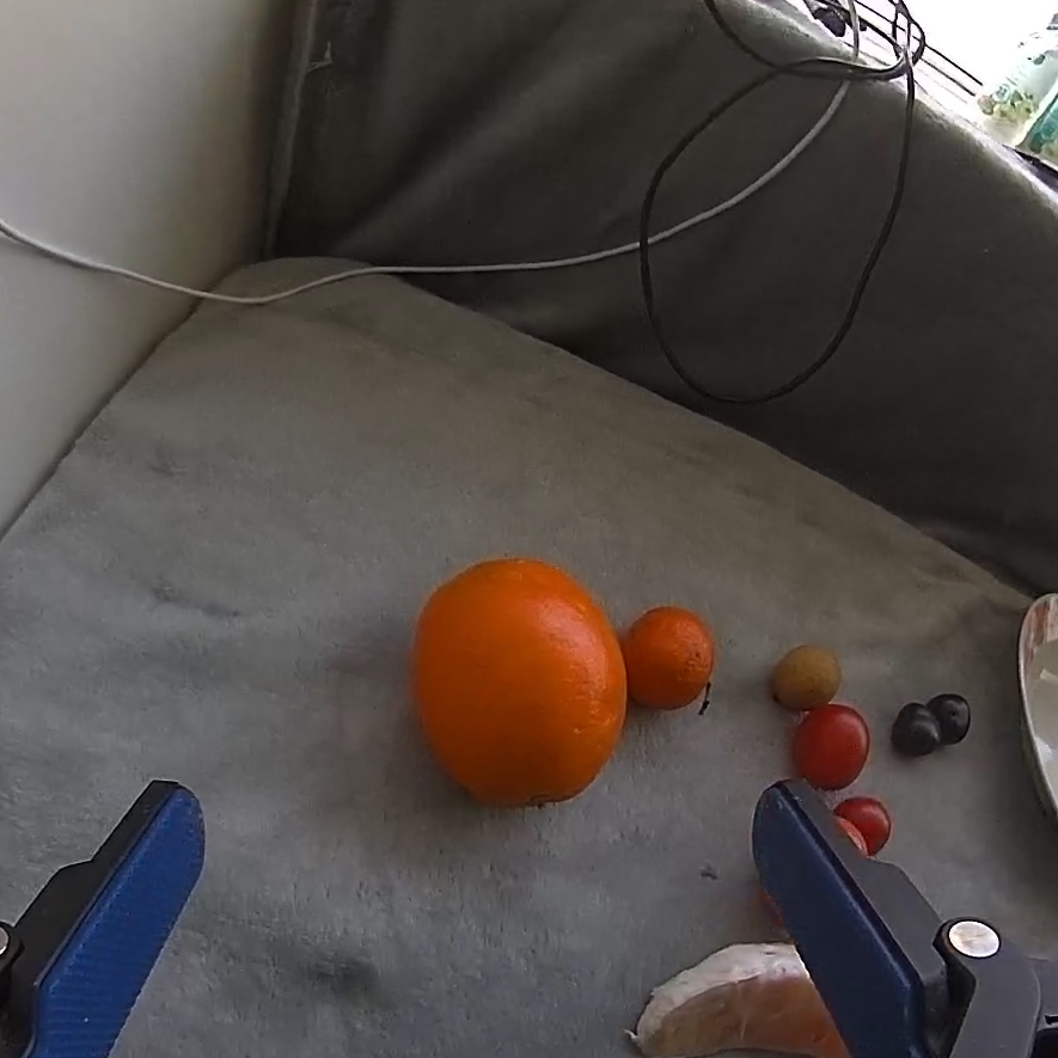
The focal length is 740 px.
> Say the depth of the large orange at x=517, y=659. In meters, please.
Around 0.196 m
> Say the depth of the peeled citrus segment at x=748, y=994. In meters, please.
Around 0.191 m
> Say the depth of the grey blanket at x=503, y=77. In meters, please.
Around 0.262 m
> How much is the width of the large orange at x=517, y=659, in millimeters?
Around 60 mm
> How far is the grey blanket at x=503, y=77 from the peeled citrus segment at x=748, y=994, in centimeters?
Around 35.9 cm
